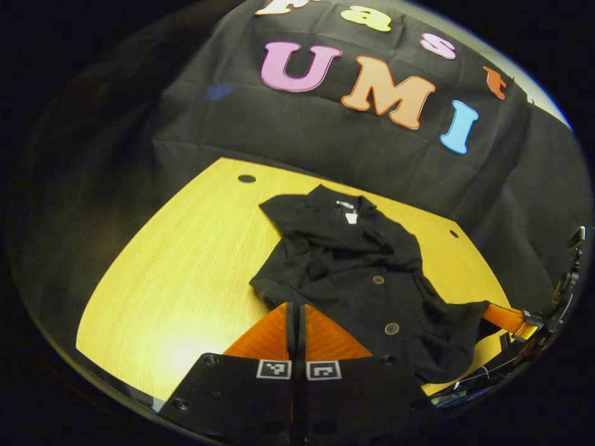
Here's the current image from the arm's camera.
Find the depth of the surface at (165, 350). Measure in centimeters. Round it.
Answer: 13 cm
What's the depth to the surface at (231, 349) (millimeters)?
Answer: 77 mm
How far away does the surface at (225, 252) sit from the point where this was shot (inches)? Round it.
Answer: 11 in
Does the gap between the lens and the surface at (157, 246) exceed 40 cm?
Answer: No
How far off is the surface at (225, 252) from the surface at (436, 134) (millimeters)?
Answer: 848 mm
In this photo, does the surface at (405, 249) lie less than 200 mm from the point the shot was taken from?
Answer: No
